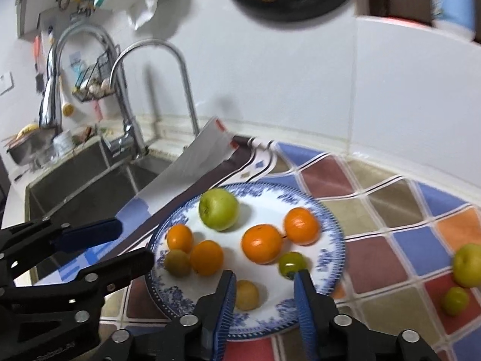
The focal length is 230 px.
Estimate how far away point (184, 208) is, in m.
0.299
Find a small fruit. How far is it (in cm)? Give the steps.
Pixel: (262, 240)
Opposite edges: (250, 260), (273, 226)
Size in pixels = sqrt((273 - 250)^2 + (260 - 226)^2) = 41 px
Physical size ≈ 4.0 cm
Depth = focal length * physical size / size in pixels = 230 * 4.0 / 41 = 22.4 cm
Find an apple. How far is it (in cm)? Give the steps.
Pixel: (218, 206)
Opposite edges: (218, 188), (218, 231)
Size in pixels = 231 - 188 = 43 px
Physical size ≈ 4.9 cm
Depth = focal length * physical size / size in pixels = 230 * 4.9 / 43 = 26.2 cm
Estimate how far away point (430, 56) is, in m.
0.173
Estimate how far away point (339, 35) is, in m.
0.224
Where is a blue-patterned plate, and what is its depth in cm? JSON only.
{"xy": [264, 203], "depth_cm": 30.6}
